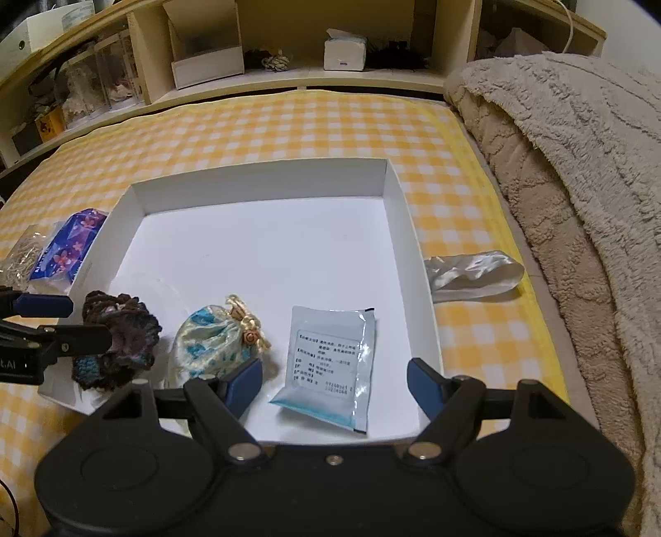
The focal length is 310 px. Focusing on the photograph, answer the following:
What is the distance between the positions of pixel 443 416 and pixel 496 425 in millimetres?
161

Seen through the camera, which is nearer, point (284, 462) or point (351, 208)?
point (284, 462)

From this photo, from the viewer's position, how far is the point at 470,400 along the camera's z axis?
7.7 cm

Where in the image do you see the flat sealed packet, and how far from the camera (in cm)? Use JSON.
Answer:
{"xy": [331, 364], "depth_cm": 21.7}

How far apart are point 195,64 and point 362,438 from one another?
78.3cm

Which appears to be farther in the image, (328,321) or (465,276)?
(465,276)

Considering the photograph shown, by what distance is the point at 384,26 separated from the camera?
0.582m

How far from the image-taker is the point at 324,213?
0.324 meters

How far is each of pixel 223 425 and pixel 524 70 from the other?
471 mm

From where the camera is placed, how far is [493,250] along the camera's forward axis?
0.305 m

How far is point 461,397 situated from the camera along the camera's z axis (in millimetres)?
78

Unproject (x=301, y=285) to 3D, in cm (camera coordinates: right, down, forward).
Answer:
(-3.2, 0.0, 27.1)

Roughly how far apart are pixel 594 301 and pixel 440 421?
0.263 metres

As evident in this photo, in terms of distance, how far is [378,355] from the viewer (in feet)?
0.761

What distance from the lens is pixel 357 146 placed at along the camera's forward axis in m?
0.403

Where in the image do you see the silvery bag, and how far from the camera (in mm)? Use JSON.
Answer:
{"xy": [475, 275], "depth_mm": 266}

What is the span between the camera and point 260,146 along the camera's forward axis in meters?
0.406

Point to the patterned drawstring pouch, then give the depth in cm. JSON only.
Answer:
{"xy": [211, 341], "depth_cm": 18.6}

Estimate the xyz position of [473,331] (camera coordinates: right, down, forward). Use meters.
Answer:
(0.118, 0.040, 0.247)

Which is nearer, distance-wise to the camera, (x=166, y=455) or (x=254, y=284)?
(x=166, y=455)
